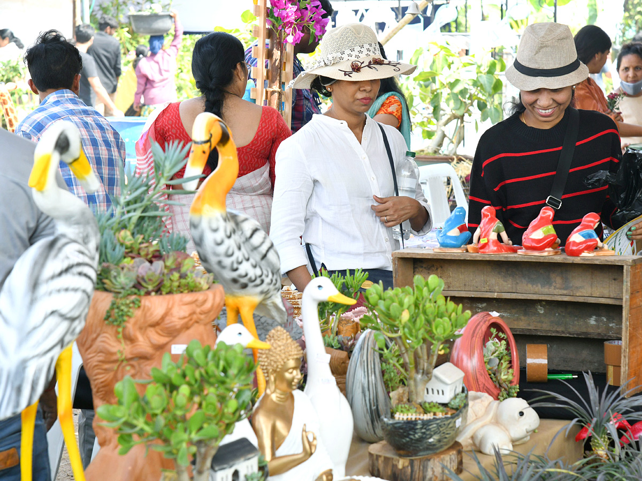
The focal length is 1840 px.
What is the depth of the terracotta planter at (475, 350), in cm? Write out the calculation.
Opposite edges: (489, 312), (489, 395)
Real size across the line of sight: about 20.5 cm
Size in pixels = 395 - 312 = 83 px
Depth = focal length * real size / size in pixels = 1840 * 20.5 / 83 = 454.5 cm
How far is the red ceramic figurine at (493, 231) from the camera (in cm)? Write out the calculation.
Opposite edges: (467, 246), (521, 246)
Real size across the line of sight: about 14.0 cm
Size in pixels = 521 - 467 = 54 px
Depth = focal length * real size / size in pixels = 1840 * 14.0 / 54 = 477.0 cm
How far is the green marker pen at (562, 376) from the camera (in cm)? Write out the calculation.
Opposite edges: (547, 376), (577, 376)
Real size across the line of sight: about 8.1 cm
Size in pixels = 577 - 547 = 30 px
Depth = focal length * real size / size in pixels = 1840 * 8.1 / 30 = 496.8 cm
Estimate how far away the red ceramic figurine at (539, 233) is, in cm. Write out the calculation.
Opposite edges: (545, 206), (544, 255)
Real size across the line of sight: about 12.8 cm
Size in pixels = sqrt((545 - 544)^2 + (255 - 206)^2) = 49 px
Depth = focal length * real size / size in pixels = 1840 * 12.8 / 49 = 480.7 cm
